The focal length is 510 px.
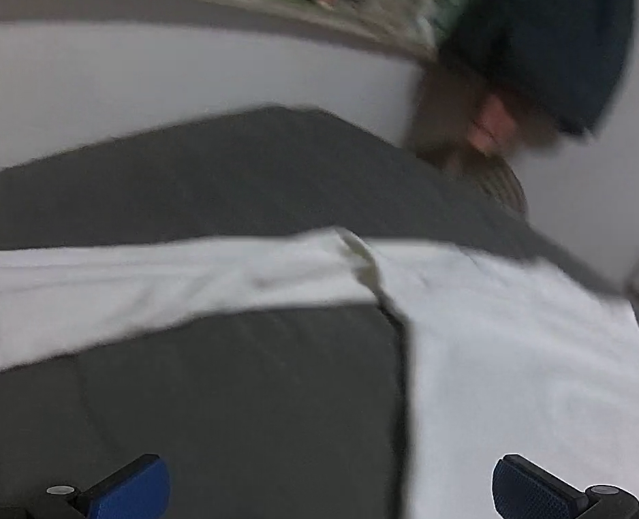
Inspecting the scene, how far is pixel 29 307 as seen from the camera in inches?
8.40

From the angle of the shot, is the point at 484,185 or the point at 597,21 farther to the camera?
the point at 484,185

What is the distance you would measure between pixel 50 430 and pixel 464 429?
0.737 ft

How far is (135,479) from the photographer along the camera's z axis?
0.370ft

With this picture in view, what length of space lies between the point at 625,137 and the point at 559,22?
23.94 inches

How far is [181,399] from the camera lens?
0.221 m

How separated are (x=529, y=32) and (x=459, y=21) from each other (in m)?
0.202

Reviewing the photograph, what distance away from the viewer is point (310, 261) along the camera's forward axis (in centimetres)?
35.0

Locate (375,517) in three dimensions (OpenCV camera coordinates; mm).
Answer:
(25, 113, 206)

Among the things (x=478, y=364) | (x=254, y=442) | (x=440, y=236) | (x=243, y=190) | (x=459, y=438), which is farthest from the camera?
(x=440, y=236)

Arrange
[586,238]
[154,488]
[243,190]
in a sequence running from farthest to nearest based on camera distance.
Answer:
[586,238] > [243,190] > [154,488]

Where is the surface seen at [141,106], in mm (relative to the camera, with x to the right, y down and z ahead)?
(-171, -153, 467)

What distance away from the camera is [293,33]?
0.671 meters

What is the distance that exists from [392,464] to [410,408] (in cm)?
4.6

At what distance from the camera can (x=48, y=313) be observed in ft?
0.713

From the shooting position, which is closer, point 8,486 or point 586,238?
point 8,486

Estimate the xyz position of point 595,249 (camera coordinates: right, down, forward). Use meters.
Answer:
(1.060, -0.070, 1.794)

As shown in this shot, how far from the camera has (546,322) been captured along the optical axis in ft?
1.601

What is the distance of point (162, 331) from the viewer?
0.253 m

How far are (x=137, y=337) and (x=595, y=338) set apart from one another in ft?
1.595

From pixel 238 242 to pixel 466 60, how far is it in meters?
1.283

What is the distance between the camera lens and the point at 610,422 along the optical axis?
37.8 centimetres

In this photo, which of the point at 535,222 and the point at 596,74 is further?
the point at 535,222
